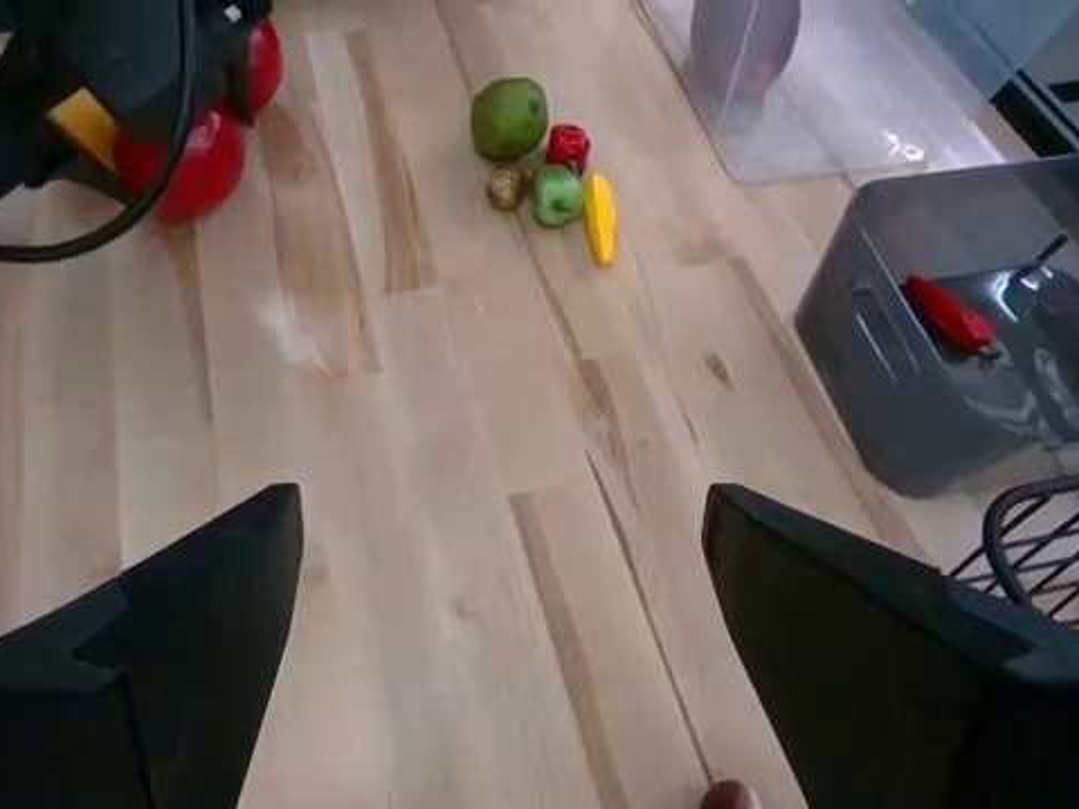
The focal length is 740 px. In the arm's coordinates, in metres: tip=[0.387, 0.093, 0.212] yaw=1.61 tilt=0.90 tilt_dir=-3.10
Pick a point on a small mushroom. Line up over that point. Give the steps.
Small mushroom: pixel (509, 183)
Spot straight below the gripper: (485, 724)
Gap right in the image: about 0.020 m
Gap up in the image: about 0.286 m
Image right, in the arm's axes = (cos(yaw), sin(yaw)) = (cos(1.61), sin(1.61)) = (-0.039, 0.999)
Image up, in the arm's axes = (-sin(yaw), cos(yaw)) = (-0.999, -0.039)
Move = gap right * image right + gap up * image up = 0.020 * (-0.039, 0.999) + 0.286 * (-0.999, -0.039) = (-0.286, 0.009) m
New position = tip + move = (0.387, 0.093) + (-0.286, 0.009) = (0.101, 0.102) m
Length of the move = sqrt((-0.286)^2 + 0.009^2) = 0.286 m
Lined up before the move (within 0.02 m)? 0.286 >= 0.02, so no
